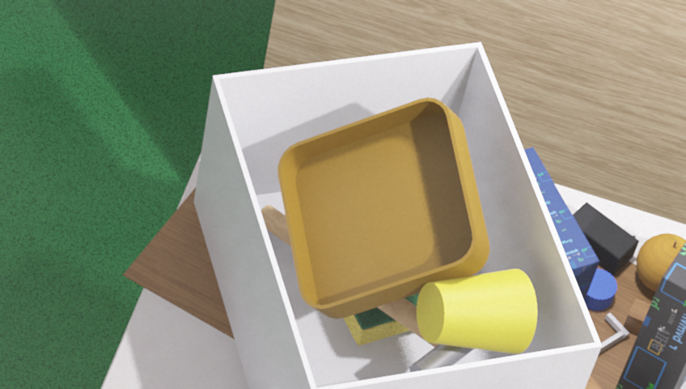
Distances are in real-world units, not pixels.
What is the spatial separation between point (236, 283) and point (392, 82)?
0.918 feet

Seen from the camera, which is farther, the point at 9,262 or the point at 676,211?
the point at 9,262

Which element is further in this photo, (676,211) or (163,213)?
(163,213)

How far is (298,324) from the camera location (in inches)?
103.87

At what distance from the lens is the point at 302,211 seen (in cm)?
259.2

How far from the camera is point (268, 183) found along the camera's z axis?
8.942 ft

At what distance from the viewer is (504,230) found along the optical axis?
8.611ft

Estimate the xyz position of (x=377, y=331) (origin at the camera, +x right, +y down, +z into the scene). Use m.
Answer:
(0.037, 0.148, 2.623)

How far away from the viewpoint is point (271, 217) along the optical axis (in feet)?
8.788

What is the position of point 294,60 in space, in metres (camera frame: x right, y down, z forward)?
(-0.063, -0.176, 3.194)

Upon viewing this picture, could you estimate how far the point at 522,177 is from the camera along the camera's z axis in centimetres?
254.9

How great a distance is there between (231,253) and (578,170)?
76.4cm

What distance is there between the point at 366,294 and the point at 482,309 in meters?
0.121

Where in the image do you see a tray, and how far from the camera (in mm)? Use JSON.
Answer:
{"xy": [382, 208], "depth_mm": 2554}

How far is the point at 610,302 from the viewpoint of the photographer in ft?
8.887

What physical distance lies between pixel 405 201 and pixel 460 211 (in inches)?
2.53

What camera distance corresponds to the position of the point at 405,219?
253.9 cm

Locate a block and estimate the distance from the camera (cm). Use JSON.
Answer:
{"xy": [636, 316], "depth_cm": 268.0}

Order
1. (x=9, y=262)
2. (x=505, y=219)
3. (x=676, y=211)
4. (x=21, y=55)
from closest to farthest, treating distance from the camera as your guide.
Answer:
(x=505, y=219)
(x=676, y=211)
(x=9, y=262)
(x=21, y=55)
